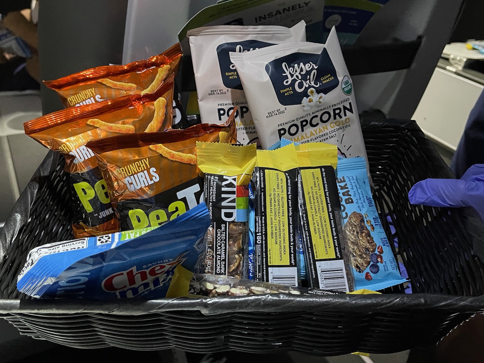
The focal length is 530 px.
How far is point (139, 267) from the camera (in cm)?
42.3
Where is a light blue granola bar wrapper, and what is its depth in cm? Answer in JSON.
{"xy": [364, 229], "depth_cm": 55.5}
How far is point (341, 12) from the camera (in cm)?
60.8
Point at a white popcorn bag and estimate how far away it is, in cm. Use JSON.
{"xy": [301, 94], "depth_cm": 57.7}
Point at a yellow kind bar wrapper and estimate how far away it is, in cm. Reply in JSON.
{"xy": [322, 218], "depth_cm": 53.6}
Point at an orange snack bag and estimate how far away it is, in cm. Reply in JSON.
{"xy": [83, 159], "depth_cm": 52.2}
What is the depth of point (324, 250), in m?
0.514
